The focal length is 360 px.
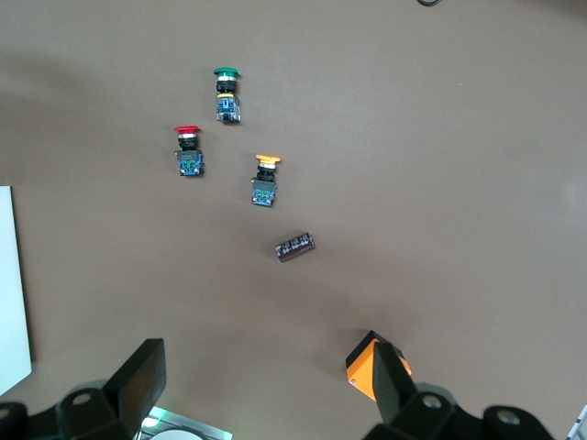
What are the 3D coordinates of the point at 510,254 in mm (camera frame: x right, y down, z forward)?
(361, 55, 593)

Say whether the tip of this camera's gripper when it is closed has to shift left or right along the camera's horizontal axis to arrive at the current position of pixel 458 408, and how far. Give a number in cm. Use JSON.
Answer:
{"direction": "right", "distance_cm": 6.0}

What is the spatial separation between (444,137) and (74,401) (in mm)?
583

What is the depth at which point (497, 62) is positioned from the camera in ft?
1.78

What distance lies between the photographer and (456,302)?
2.004 ft

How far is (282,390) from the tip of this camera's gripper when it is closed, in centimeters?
55.2

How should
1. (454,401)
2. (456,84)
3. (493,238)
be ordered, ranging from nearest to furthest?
(456,84), (493,238), (454,401)

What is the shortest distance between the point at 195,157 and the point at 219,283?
222 mm

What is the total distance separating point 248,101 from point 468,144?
0.36m

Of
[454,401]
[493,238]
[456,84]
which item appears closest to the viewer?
[456,84]

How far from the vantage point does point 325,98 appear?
0.56 meters

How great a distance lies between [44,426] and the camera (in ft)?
0.33

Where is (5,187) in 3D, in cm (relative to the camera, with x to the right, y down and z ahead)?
(-49.3, -5.8, 59.8)

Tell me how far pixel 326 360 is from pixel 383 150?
1.255 feet

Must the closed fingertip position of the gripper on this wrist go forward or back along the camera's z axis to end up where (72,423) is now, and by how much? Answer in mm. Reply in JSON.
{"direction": "back", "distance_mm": 68}

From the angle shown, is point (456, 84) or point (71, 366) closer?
point (456, 84)

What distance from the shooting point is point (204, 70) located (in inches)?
22.23

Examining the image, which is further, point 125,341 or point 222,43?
point 125,341

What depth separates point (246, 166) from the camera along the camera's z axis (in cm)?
58.8

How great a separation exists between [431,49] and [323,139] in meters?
0.21

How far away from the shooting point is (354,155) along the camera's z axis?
57.6 cm

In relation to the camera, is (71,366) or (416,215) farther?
(71,366)

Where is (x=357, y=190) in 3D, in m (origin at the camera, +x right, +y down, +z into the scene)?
(0.101, -0.052, 0.586)

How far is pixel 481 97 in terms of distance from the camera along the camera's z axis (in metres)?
0.55

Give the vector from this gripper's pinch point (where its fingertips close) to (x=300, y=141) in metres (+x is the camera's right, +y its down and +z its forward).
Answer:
(0.018, -0.189, 0.413)

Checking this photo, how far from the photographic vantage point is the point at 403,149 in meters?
0.57

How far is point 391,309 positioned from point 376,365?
0.50 metres
